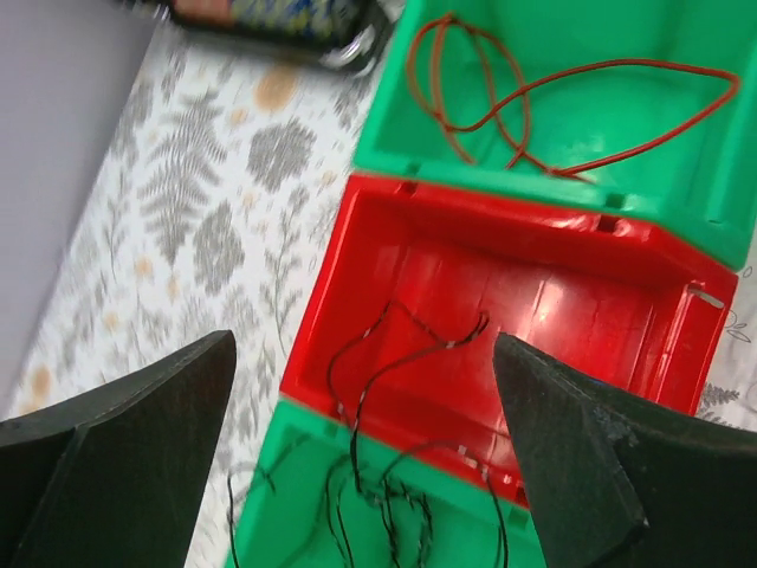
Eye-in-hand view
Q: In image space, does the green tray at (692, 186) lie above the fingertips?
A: Yes.
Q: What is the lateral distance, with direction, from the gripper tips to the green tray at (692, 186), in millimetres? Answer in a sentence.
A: The lateral move that lines the hand up with the green tray at (692, 186) is 165 millimetres to the right.
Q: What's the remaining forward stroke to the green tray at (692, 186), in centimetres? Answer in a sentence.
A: The fingertips would draw even with the green tray at (692, 186) after a forward move of 10.8 centimetres.
